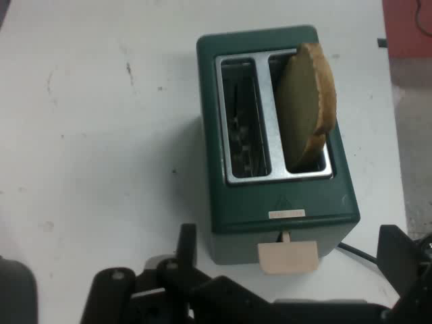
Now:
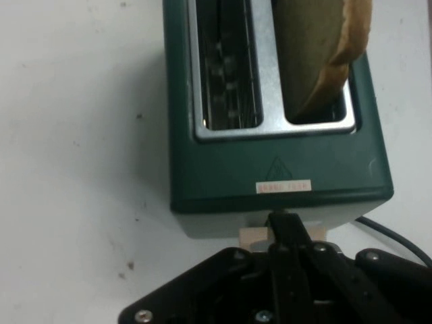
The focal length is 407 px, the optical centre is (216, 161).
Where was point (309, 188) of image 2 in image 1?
[303, 215]
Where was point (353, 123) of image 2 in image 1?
[331, 172]
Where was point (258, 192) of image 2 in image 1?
[270, 217]
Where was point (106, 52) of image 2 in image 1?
[147, 124]
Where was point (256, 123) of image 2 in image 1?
[267, 173]
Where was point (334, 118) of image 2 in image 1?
[319, 169]
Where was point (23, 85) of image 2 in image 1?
[85, 149]
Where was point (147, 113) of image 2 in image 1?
[180, 169]
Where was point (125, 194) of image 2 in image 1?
[164, 231]
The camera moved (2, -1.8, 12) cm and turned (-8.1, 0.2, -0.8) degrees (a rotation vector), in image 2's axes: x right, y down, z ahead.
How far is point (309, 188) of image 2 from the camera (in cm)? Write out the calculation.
Same point in image 1: (303, 215)
Lens distortion: small
Corrected for the turn = (303, 215) rotated by (8.1, -0.2, 0.8) degrees = (300, 158)
Parallax in y = 158 - 188 = -30 px
Pixels from centre = 158 - 161 = -3 px
Depth = (focal length * move down - pixels from centre * move ahead) / parallax = (407 * (-1.8) - (-3) * 12) / (-30) = (-732.6 - (-36)) / (-30) = -696.6 / (-30) = 23.2 cm
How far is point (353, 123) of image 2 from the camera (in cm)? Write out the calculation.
Same point in image 1: (331, 172)
Lens distortion: small
Corrected for the turn = (331, 172) rotated by (8.1, -0.2, 0.8) degrees = (330, 116)
Parallax in x = 330 - 353 = -23 px
Pixels from centre = 330 - 216 = 114 px
Depth = (focal length * move right - pixels from centre * move ahead) / parallax = (407 * 2 - 114 * 12) / (-23) = (814 - 1368) / (-23) = -554 / (-23) = 24.1 cm
